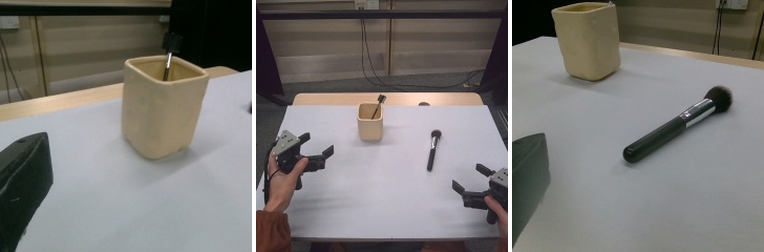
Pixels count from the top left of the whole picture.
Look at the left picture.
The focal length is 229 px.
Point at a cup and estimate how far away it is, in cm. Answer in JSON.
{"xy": [164, 112], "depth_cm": 24.7}
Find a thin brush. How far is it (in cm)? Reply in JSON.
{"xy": [167, 58], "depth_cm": 30.3}
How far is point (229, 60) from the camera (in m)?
1.278
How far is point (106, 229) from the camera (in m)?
0.208
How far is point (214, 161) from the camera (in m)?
0.302
